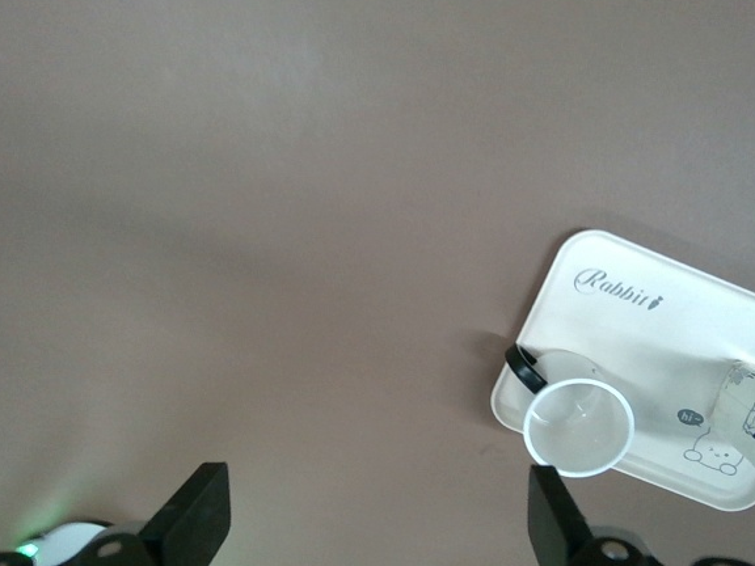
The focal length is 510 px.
> Is the claim 'the cup is not on the right side of the photo' correct?
no
> If the gripper slid straight sideways into the cup, which side of the cup, as the camera sees it, would take the hit, right or left?
left
> Relative to the tray at 663,326, is the camera's pointing error a rightward one?
no
> If you faced the camera, which of your ears, right or left, would be farther from the tray at 663,326?
right
